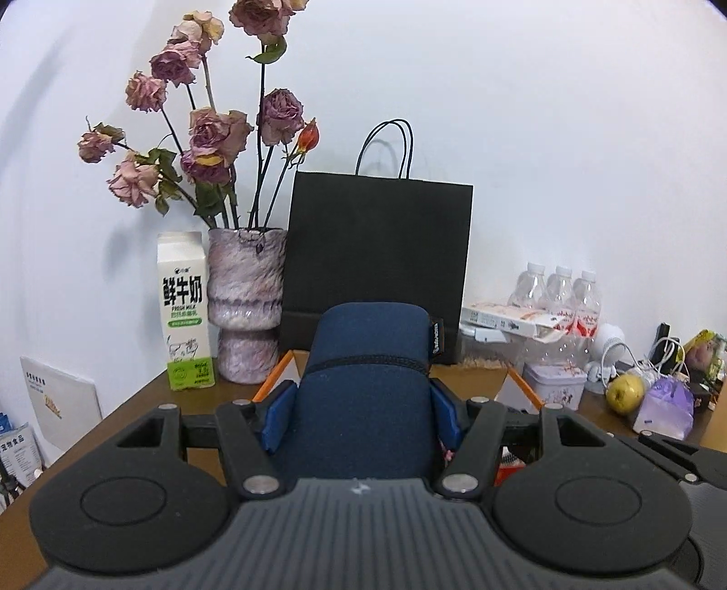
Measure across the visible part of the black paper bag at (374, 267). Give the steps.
True size: about 24.8 cm
Edges: (285, 260), (464, 274)
Size in pixels = sqrt((464 - 285)^2 + (274 - 260)^2) = 180 px
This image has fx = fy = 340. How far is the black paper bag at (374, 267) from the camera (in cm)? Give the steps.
Depth = focal length * true size / size in pixels = 340 * 24.8 / 180 = 46.8 cm
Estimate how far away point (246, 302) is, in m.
0.464
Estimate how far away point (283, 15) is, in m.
0.238
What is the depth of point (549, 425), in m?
0.079
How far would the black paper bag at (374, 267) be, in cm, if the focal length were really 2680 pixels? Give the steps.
Depth = focal length * true size / size in pixels = 2680 * 24.8 / 180 = 369.2 cm
